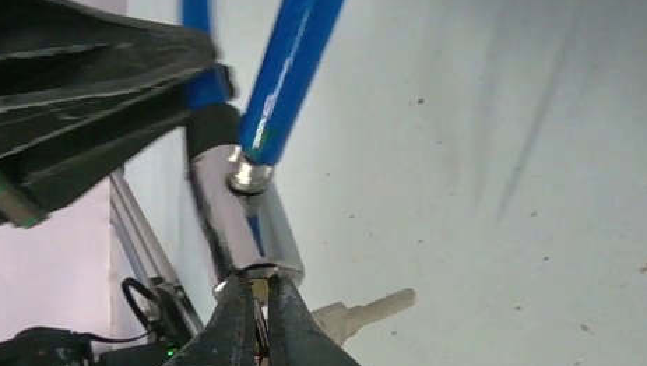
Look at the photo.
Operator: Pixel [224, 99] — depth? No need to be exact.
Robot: Approx. 0.18 m
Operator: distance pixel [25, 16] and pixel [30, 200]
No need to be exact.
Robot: Approx. 0.06 m
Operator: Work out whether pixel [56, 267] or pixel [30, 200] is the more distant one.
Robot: Pixel [56, 267]
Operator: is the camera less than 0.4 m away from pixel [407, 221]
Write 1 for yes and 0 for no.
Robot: 1
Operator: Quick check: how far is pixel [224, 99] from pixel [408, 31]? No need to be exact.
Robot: Approx. 0.07 m
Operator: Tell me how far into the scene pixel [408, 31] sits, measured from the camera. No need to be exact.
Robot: Approx. 0.21 m
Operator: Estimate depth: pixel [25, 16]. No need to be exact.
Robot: Approx. 0.20 m
